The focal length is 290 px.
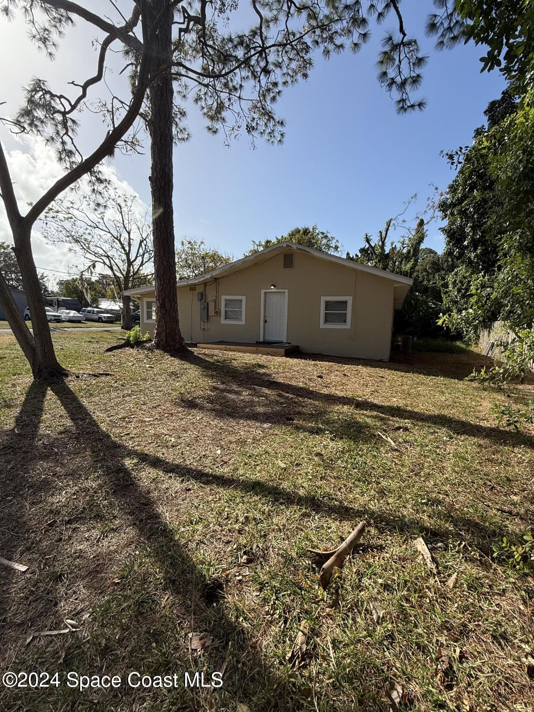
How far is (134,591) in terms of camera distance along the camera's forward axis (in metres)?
1.42

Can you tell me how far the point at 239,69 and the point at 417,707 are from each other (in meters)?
8.75

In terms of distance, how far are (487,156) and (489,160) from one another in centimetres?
46

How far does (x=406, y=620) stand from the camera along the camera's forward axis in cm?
131

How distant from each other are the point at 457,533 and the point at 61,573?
2.29 m

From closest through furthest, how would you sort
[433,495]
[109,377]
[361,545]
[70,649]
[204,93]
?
1. [70,649]
2. [361,545]
3. [433,495]
4. [109,377]
5. [204,93]

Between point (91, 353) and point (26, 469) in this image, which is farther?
point (91, 353)

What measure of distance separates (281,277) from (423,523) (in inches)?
389

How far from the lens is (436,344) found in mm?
15289

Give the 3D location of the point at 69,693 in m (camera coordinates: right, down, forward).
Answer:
(-0.71, 1.21, 1.05)

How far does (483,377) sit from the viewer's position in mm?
2646

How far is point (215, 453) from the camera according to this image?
2852 millimetres

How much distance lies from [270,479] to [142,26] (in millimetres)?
6586

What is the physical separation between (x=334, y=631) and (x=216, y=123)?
873 centimetres

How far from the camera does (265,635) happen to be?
1250 millimetres

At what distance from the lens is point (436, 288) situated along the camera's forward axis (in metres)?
18.8

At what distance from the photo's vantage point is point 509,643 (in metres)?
1.22

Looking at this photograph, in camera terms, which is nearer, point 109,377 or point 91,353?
point 109,377

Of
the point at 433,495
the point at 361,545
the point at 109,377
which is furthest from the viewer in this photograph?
the point at 109,377

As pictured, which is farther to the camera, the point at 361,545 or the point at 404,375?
the point at 404,375

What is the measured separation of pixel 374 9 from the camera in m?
5.04

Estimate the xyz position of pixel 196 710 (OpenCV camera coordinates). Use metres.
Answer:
(-0.24, 1.23, 1.01)

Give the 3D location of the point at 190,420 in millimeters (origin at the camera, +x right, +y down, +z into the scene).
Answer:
(-963, 817, 3686)
